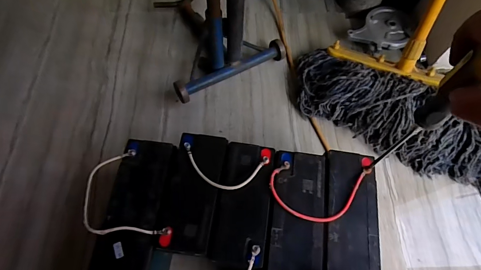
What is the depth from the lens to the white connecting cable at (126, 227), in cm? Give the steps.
Edge pixels: (85, 228), (170, 228)
Real size across the line of sight ~ 11.9 cm
Apparent size = 170 - 85 = 85 px
Focal length ~ 300 px
Distance = focal length * real size / apparent size = 300 * 11.9 / 85 = 42.0 cm
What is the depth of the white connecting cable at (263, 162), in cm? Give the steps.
Edge pixels: (184, 148), (271, 154)
Real size across the line of sight ~ 12.9 cm
Apparent size = sqrt((271 - 184)**2 + (154 - 148)**2) = 87 px
Distance = focal length * real size / apparent size = 300 * 12.9 / 87 = 44.5 cm
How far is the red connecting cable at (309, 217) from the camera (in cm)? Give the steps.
Edge pixels: (269, 181), (358, 188)
Real size across the line of sight ~ 13.2 cm
Apparent size = sqrt((358 - 269)**2 + (188 - 181)**2) = 89 px
Distance = focal length * real size / apparent size = 300 * 13.2 / 89 = 44.5 cm
